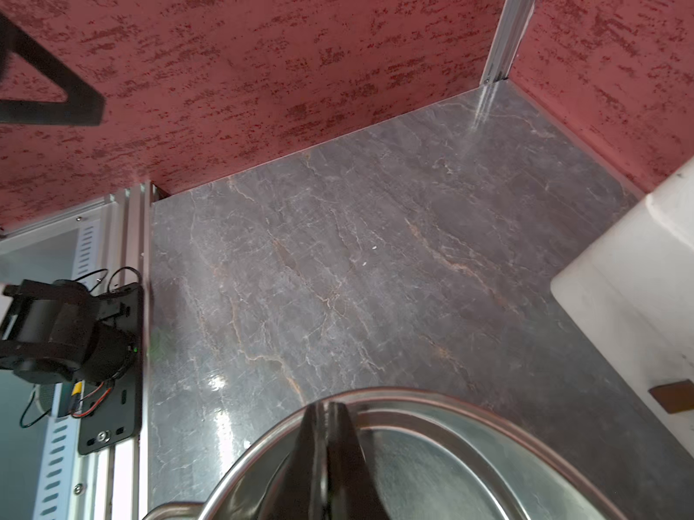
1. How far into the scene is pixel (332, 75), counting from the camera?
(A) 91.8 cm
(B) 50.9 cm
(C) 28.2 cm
B
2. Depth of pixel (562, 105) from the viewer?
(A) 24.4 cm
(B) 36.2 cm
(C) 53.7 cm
C
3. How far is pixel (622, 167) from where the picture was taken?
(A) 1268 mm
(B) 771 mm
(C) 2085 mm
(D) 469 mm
D
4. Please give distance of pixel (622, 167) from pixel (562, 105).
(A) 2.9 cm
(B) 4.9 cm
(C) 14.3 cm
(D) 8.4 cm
C
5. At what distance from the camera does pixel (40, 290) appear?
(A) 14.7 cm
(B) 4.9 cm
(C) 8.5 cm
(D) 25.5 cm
D
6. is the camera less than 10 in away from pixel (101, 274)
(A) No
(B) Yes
A
